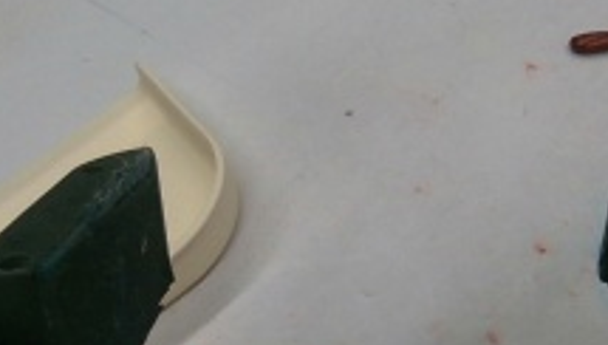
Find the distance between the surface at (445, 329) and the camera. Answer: Roughly 16 centimetres
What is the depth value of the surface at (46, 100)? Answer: Roughly 28 centimetres
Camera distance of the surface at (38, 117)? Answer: Roughly 27 centimetres
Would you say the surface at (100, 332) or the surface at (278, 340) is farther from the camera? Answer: The surface at (278, 340)
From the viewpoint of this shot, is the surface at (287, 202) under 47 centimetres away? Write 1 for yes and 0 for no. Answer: 1
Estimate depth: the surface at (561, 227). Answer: Roughly 16 centimetres
